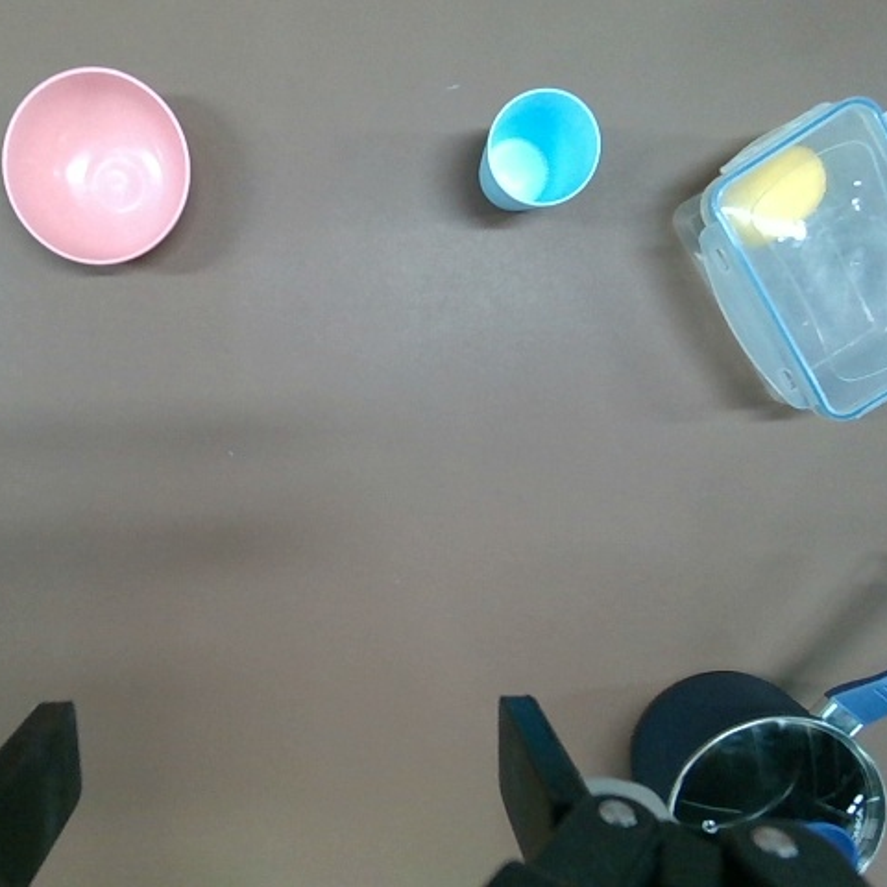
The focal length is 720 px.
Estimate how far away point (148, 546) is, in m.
0.603
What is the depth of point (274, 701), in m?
0.625
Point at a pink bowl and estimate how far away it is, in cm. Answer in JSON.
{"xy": [97, 165], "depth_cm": 54.3}
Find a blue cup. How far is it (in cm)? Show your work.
Position in the image: (542, 150)
Endpoints: (540, 89), (540, 207)
Span in pixels = 207 - 89 = 118 px
Real span ≈ 8.7 cm
Depth = focal length * real span / span in pixels = 720 * 8.7 / 118 = 53.1 cm
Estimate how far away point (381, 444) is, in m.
0.589
